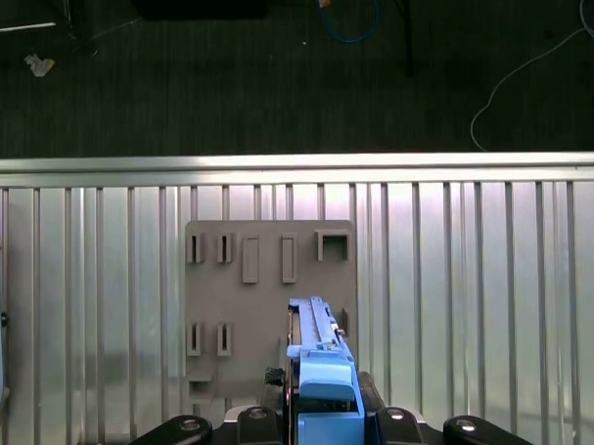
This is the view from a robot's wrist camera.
distance camera to the grey slotted holder plate at <259, 296> (cm):
47
true distance the disk at <317, 360> to the grey slotted holder plate at <259, 296> (cm):
35
pixel <348, 51> camera range (cm):
133
